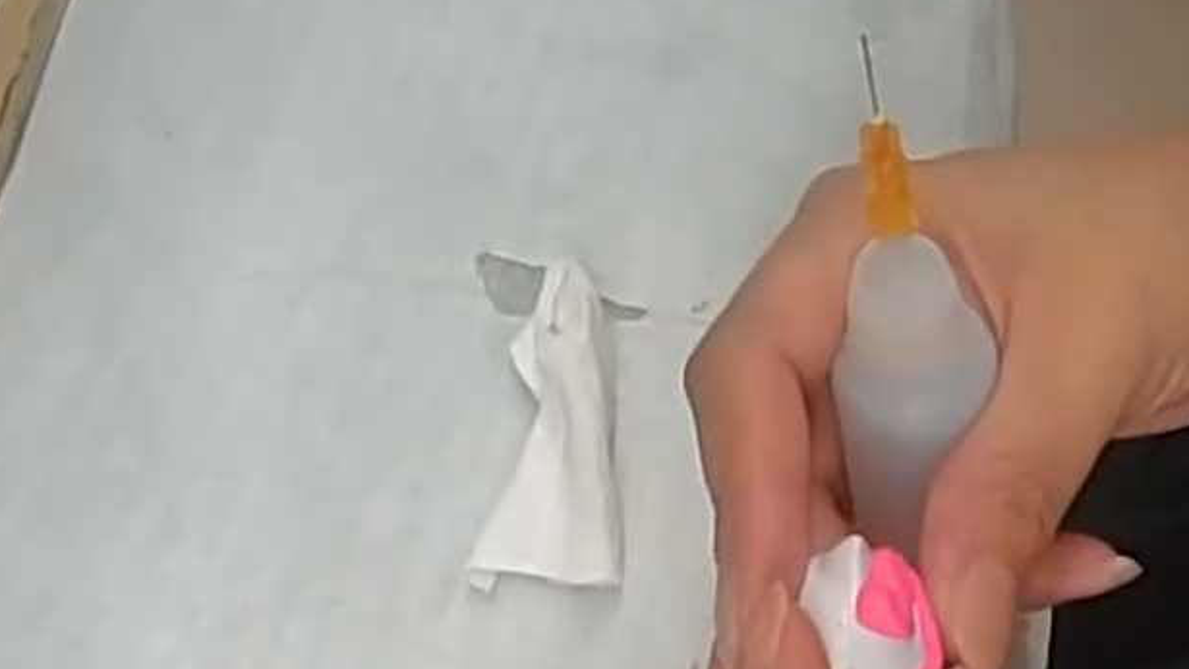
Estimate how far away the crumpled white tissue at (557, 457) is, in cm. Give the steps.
Edge pixels: (559, 261), (570, 588)
True size ≈ 6.8 cm
Apparent size = sqrt((570 - 559)^2 + (588 - 261)^2) = 327 px
Focal length ≈ 1410 px
Distance from the camera = focal length * true size / apparent size = 1410 * 6.8 / 327 = 29.3 cm
